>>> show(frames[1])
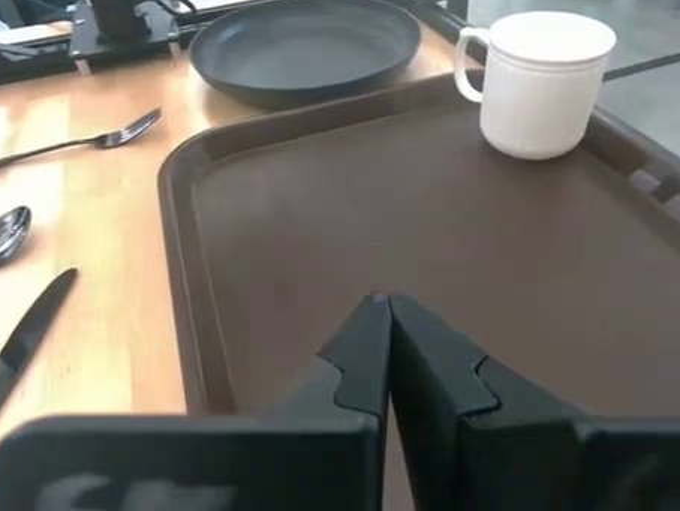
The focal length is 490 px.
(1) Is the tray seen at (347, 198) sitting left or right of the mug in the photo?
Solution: left
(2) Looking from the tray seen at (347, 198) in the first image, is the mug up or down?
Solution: up
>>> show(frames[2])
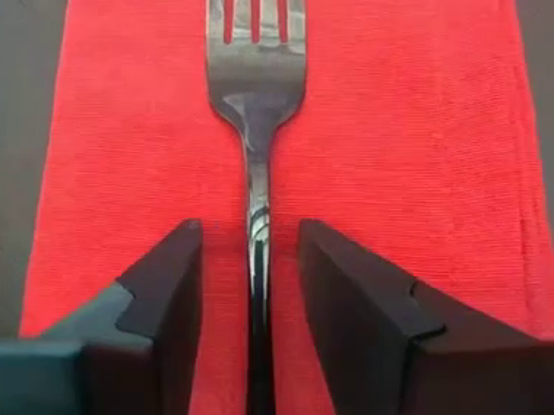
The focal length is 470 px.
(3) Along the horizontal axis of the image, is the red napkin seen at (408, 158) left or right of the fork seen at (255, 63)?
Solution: right
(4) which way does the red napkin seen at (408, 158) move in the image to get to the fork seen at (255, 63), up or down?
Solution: up
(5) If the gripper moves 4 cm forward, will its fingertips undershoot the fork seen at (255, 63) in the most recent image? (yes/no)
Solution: no
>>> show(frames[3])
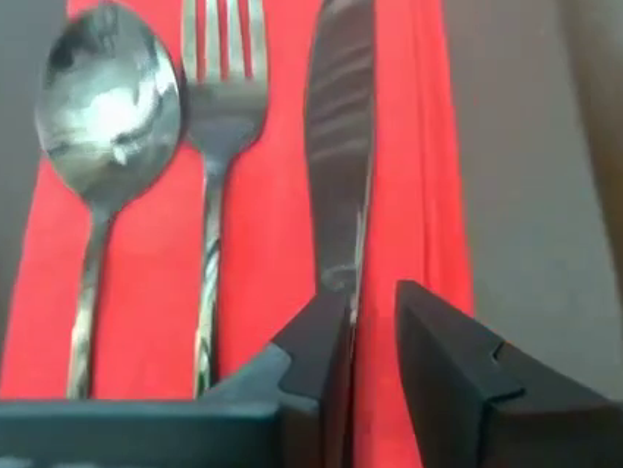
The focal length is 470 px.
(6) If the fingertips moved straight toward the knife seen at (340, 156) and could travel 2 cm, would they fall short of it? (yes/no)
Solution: yes
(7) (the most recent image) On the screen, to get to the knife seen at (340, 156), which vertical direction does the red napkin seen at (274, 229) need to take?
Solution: up
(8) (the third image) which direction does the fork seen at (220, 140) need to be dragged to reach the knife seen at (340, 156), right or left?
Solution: right
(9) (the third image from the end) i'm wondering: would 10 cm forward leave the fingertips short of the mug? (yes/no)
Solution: yes
